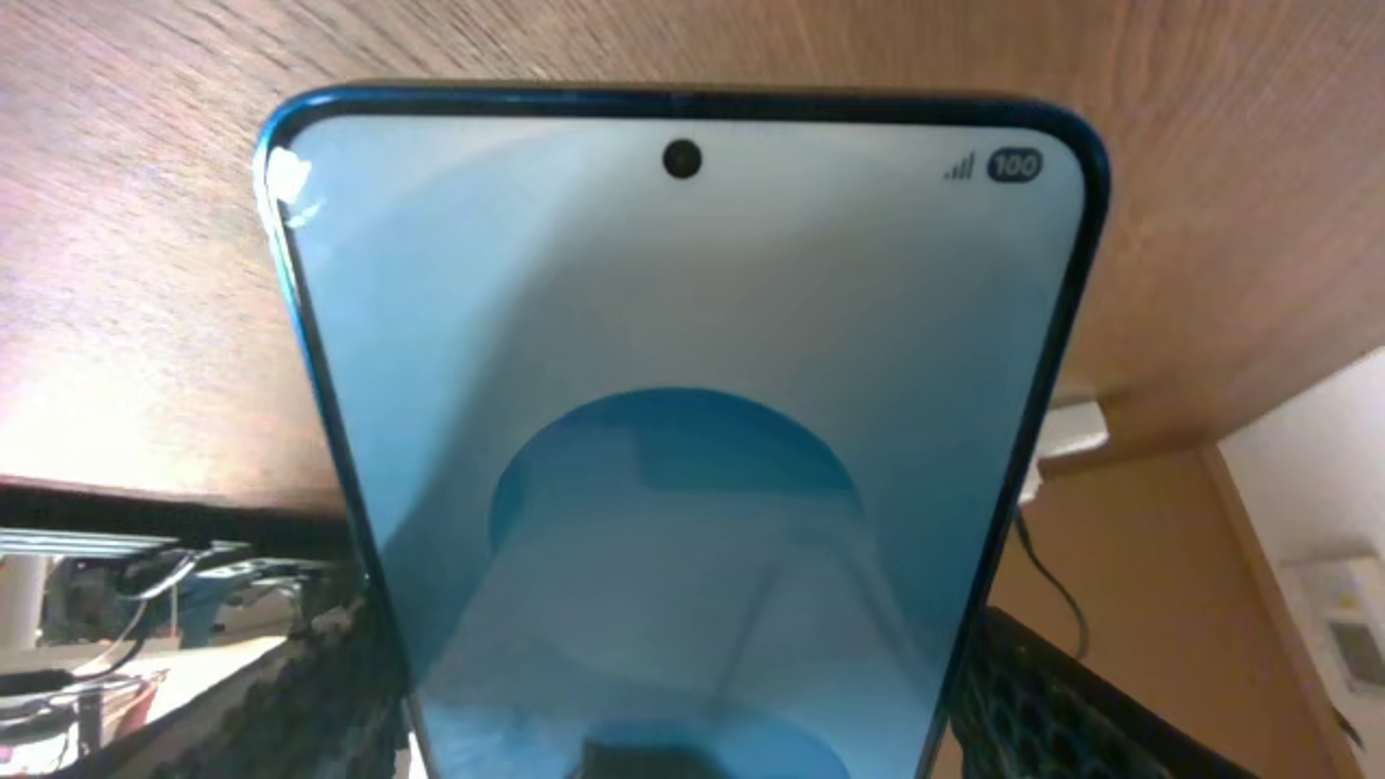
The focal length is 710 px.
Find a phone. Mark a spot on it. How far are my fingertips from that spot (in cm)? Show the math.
Where the fingertips would meet: at (686, 639), depth ≈ 9.5 cm
Phone: at (684, 312), depth ≈ 6.7 cm
Ahead = object depth − fingertip depth = 6.7 − 9.5 = -2.8 cm
Right of the fingertips ≈ 0.0 cm
Down from the fingertips ≈ -4.1 cm
Straight-line distance = √(ahead² + right² + down²) = √((-2.8)² + 0.0² + (-4.1)²) = 5.0 cm
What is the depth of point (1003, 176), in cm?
6.1
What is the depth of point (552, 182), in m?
0.061
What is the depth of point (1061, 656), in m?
0.080
